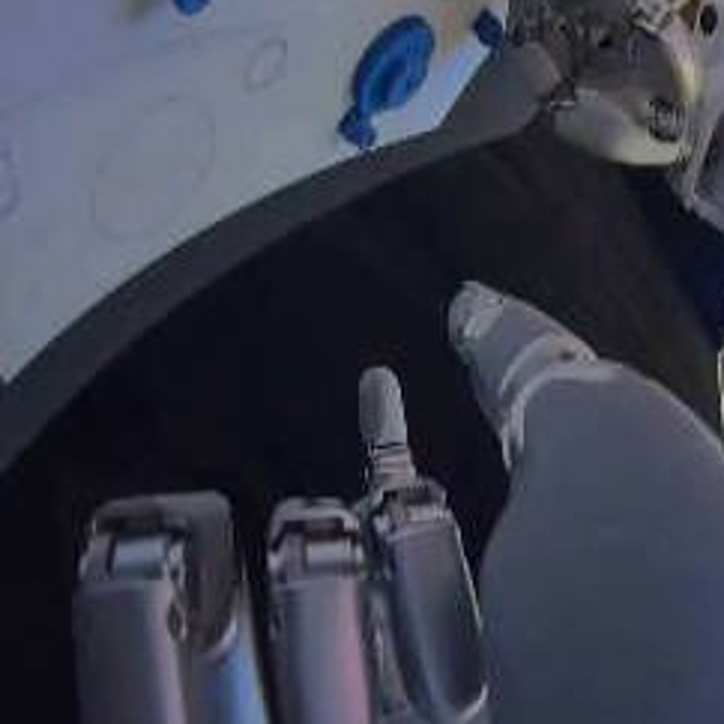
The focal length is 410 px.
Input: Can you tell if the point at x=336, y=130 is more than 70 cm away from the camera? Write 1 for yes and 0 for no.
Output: 0
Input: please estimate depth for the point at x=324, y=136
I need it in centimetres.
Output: The point at x=324, y=136 sits about 27.4 cm away.
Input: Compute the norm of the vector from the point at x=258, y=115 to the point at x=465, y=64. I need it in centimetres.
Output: My estimate is 21.6 cm.
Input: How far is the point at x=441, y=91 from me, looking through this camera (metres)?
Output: 0.346 m from the camera.
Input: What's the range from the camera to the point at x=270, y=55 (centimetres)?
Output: Depth: 17.9 cm.
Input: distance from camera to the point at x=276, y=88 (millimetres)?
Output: Close to 201 mm.
